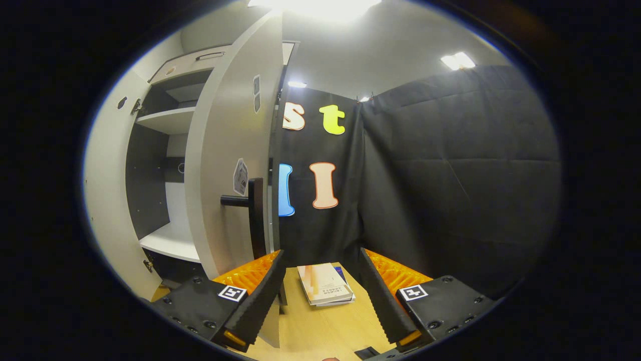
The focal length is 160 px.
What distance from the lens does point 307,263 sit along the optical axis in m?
0.897

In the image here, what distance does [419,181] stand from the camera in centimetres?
70.0

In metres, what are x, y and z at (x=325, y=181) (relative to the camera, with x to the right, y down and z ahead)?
(0.037, -0.014, 0.964)

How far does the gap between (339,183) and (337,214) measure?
9.10 inches

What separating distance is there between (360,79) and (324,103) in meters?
0.540

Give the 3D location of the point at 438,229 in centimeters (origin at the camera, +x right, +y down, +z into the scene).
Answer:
(58.2, 25.5, 58.5)

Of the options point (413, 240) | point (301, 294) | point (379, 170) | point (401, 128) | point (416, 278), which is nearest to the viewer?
point (416, 278)

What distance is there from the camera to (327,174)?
38.37 inches

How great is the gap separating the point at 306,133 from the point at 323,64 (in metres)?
0.861

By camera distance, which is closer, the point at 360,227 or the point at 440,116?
the point at 440,116

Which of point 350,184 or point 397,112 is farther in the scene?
point 350,184

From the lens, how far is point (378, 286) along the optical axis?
8.3 cm

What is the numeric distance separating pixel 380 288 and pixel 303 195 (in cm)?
82.6

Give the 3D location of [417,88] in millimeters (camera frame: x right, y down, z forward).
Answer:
(587, -647, 654)

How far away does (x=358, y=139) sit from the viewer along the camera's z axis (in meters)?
1.099

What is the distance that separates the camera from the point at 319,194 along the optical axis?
0.939 metres

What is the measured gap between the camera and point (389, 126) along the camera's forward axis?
0.878 metres

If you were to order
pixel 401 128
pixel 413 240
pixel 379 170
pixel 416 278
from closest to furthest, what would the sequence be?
pixel 416 278 < pixel 413 240 < pixel 401 128 < pixel 379 170

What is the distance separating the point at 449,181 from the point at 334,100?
3.307 ft

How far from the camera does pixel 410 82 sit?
0.686 metres

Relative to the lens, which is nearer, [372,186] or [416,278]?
[416,278]

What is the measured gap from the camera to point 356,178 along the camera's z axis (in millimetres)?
1074

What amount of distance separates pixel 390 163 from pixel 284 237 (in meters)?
0.782
